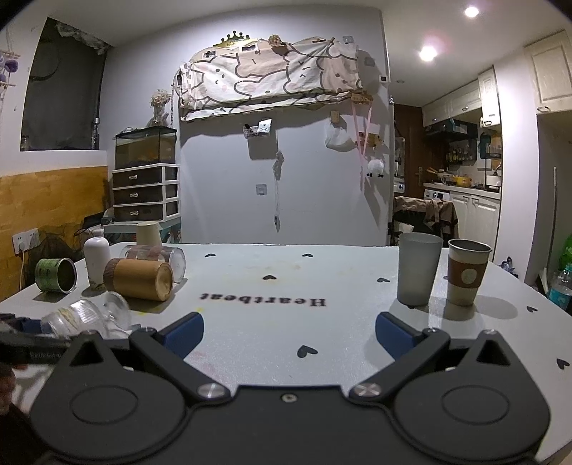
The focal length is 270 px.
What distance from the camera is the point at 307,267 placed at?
0.597m

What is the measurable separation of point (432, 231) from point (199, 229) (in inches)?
51.21

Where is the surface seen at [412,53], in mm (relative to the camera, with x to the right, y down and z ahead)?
(957, -1549, 1531)

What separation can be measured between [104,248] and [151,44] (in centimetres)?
151.4

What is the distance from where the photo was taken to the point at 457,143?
2716 mm

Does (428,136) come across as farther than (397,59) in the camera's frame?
Yes

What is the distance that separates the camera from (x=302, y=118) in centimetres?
121.2

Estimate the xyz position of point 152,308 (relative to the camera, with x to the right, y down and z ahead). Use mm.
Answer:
(-234, 100, 396)

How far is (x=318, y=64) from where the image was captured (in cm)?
110.1

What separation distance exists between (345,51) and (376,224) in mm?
924

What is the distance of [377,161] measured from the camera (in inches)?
47.72

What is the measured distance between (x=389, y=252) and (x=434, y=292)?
0.261 meters

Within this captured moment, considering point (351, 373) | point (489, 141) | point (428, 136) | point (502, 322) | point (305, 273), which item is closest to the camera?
point (351, 373)

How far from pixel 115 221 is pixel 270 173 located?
867mm

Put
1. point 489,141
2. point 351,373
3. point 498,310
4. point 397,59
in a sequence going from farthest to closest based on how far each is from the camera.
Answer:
point 489,141 → point 397,59 → point 498,310 → point 351,373

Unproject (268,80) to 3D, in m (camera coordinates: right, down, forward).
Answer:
(-0.116, -0.840, 1.138)

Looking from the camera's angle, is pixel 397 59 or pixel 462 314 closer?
pixel 462 314

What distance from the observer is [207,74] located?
1.148 metres

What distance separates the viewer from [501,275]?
0.500 metres

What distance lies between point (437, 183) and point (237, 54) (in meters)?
2.545

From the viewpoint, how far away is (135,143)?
1132 mm

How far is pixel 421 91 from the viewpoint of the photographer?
233.6cm
